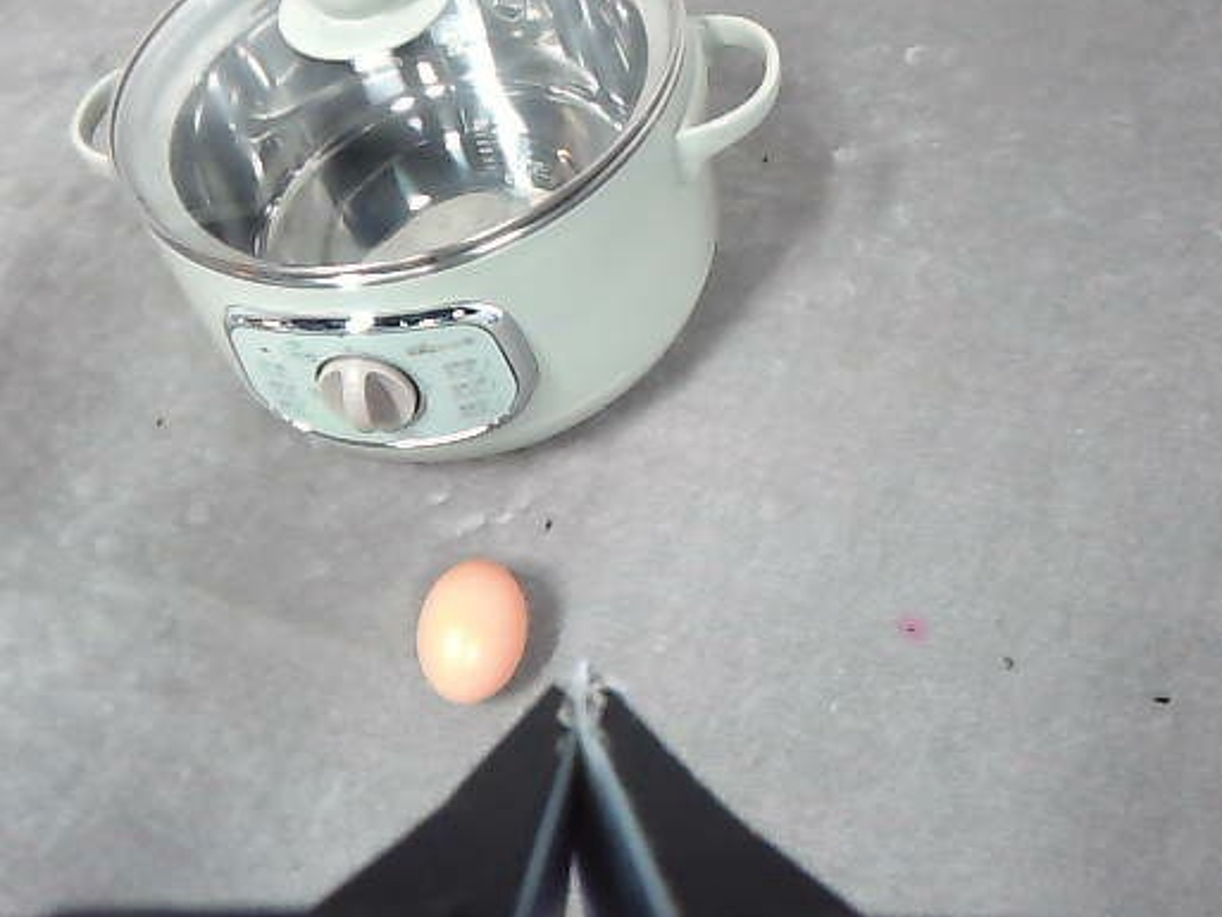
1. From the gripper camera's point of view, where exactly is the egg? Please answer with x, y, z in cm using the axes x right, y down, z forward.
(-4.6, 5.0, 41.3)
